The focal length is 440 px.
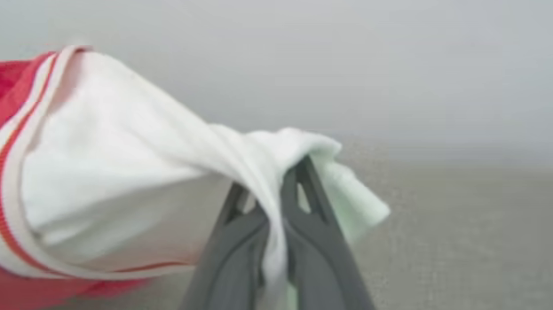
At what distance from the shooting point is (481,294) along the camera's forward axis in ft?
1.120

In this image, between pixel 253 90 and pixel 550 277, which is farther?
pixel 253 90

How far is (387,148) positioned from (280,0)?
0.254 m

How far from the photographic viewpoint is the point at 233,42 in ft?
1.764

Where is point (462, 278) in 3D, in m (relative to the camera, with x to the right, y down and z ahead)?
(0.149, 0.099, 0.352)

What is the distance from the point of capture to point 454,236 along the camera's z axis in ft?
1.266

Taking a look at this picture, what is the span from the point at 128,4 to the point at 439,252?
0.446 m

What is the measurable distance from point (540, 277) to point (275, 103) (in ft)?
1.184

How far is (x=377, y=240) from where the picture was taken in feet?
1.250

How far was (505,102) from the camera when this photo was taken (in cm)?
53.6

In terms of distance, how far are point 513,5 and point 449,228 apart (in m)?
0.260

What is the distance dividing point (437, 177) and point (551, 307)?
0.518 feet

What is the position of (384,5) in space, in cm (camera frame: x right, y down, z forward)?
(12.2, -17.0, 48.2)

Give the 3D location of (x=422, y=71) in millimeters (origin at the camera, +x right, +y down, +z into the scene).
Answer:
(179, -104, 527)

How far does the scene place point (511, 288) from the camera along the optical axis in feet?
1.134

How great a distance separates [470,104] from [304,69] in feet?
0.702

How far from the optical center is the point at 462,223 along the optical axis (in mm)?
398

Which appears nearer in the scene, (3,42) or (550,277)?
(550,277)

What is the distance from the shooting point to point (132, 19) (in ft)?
1.762

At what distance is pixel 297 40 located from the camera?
0.524 m
